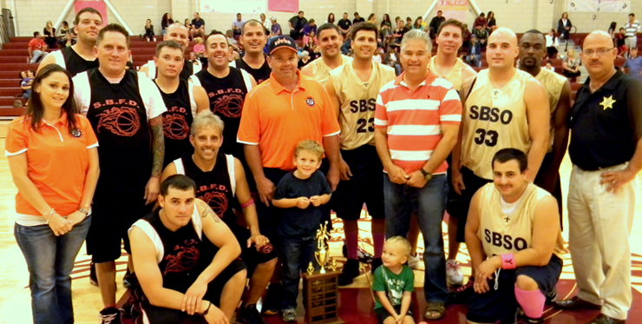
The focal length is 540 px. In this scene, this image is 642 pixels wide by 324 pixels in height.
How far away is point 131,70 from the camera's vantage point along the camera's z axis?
3.62 m

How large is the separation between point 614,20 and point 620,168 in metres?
20.0

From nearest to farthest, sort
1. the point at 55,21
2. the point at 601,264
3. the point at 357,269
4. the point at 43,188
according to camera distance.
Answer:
1. the point at 43,188
2. the point at 601,264
3. the point at 357,269
4. the point at 55,21

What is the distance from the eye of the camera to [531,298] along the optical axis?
3387mm

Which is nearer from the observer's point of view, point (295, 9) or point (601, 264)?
point (601, 264)

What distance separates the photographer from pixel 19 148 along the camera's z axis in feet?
10.0

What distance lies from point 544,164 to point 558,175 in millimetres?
174

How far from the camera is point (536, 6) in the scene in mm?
19891

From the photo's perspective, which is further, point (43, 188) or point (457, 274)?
point (457, 274)

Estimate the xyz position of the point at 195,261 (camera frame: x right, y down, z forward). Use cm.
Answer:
(-80, 63, 345)

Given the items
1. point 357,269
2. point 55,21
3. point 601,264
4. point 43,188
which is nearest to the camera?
point 43,188

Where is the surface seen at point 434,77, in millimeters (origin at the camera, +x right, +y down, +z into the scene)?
(781, -581, 3717)

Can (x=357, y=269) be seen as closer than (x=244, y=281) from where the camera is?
No

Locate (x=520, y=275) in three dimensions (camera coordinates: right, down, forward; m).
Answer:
(1.26, 0.72, 3.40)

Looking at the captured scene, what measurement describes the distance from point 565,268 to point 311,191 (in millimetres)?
2491

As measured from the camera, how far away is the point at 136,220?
3.64 m

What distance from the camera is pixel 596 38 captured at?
3.50m

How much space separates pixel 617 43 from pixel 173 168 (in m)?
18.3

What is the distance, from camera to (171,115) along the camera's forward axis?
149 inches

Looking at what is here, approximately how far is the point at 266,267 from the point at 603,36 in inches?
106

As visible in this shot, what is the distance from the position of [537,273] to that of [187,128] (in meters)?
2.55

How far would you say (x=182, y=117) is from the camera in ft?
12.5

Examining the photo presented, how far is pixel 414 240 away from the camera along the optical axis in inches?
181
